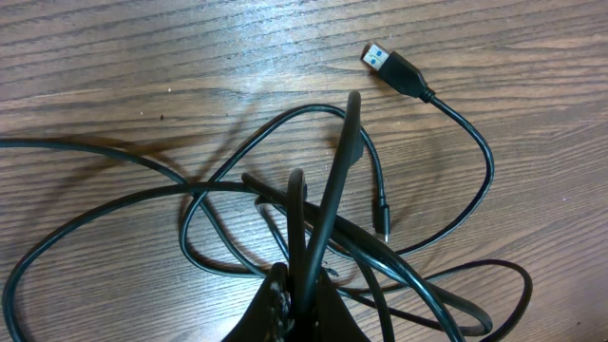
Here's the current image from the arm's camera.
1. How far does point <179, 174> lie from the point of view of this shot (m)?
Around 0.180 meters.
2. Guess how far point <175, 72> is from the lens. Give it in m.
Around 0.164 meters.
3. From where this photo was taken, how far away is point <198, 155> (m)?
Around 0.180 meters.
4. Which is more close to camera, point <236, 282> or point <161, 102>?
Point <161, 102>.
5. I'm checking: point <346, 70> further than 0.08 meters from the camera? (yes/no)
Yes.
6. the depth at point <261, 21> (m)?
Around 0.168 meters.
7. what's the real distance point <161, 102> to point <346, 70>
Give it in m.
Around 0.108 meters.
